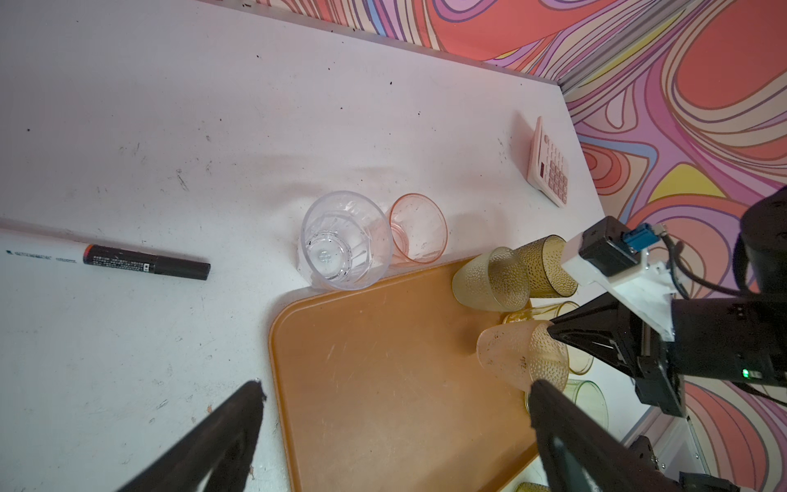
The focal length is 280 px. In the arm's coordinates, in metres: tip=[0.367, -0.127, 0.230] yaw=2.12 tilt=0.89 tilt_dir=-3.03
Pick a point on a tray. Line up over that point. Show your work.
Tray: at (397, 415)
Spot straight below the gripper: (292, 361)
Offset right in the image: about 0.119 m
Offset up in the image: about -0.057 m
Image right, in the arm's axes = (cos(yaw), sin(yaw)) = (cos(2.12), sin(2.12)) = (-0.522, 0.853)
Image up, in the arm's axes = (-sin(yaw), cos(yaw)) = (-0.853, -0.522)
Move = offset right * image right + offset up * image up = 0.119 * (-0.522, 0.853) + (-0.057) * (-0.853, -0.522) = (-0.013, 0.131) m
Target = tip + move = (0.367, -0.127) + (-0.013, 0.131) = (0.354, 0.004) m
Length of the move = sqrt((-0.013)^2 + 0.131^2) = 0.132 m
Lined up to begin with (within 0.02 m)? 0.132 >= 0.02, so no
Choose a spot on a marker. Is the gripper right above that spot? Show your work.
Marker: at (165, 265)
Spot straight below the gripper: (292, 361)
Offset right in the image: about -0.114 m
Offset up in the image: about 0.076 m
Image right, in the arm's axes = (cos(yaw), sin(yaw)) = (cos(2.12), sin(2.12)) = (-0.522, 0.853)
Image up, in the arm's axes = (-sin(yaw), cos(yaw)) = (-0.853, -0.522)
Move = offset right * image right + offset up * image up = -0.114 * (-0.522, 0.853) + 0.076 * (-0.853, -0.522) = (-0.005, -0.137) m
Target = tip + move = (0.367, -0.127) + (-0.005, -0.137) = (0.362, -0.264) m
Length of the move = sqrt((-0.005)^2 + (-0.137)^2) = 0.137 m
Lined up (within 0.02 m)? 0.137 >= 0.02, so no
